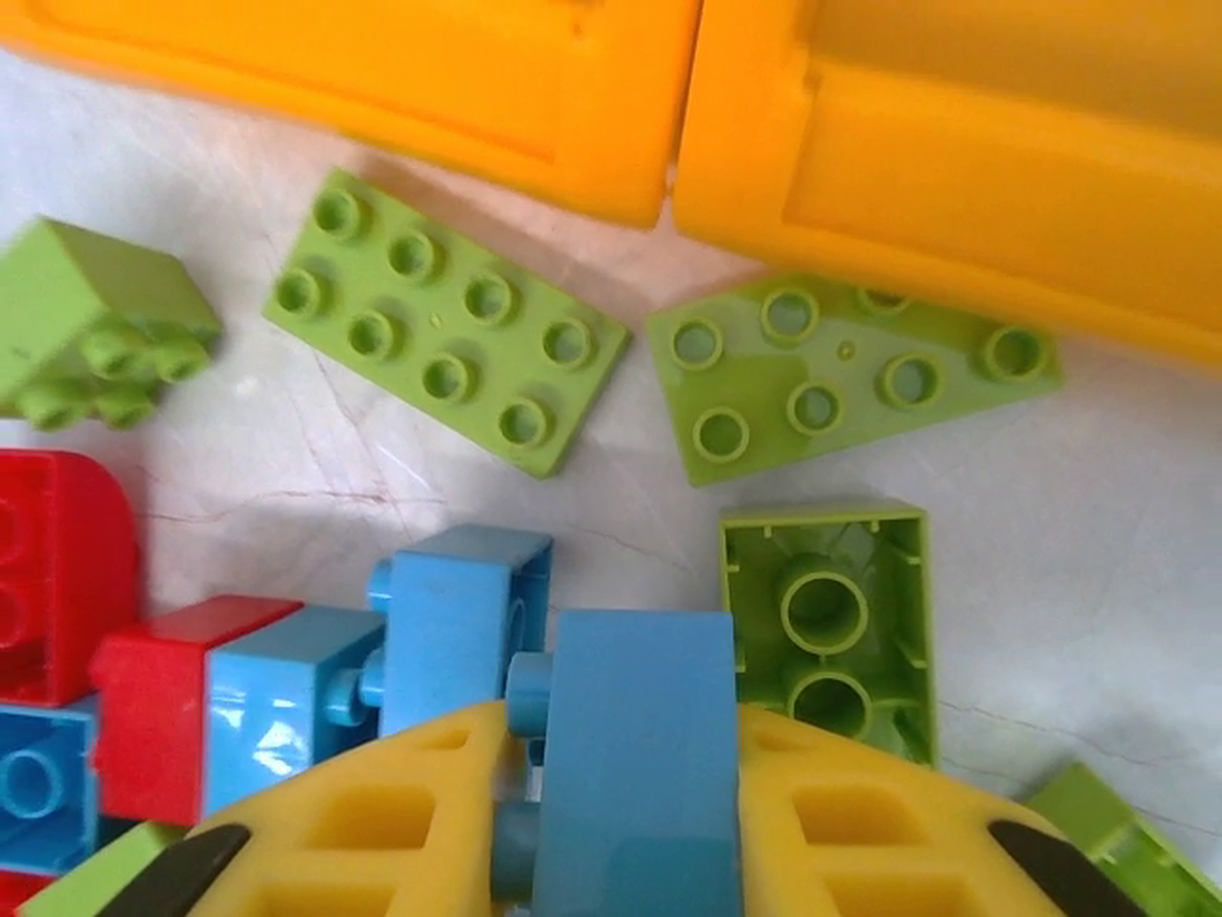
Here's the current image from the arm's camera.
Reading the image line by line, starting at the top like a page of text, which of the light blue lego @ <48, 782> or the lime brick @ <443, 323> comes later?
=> The light blue lego
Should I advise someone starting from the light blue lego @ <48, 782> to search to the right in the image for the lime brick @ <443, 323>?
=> Yes
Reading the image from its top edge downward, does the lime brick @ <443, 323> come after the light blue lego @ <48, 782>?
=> No
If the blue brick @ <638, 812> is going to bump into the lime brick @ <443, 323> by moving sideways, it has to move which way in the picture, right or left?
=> Left
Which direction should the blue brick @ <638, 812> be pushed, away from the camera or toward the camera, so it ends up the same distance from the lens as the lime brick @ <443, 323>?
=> Away from the camera
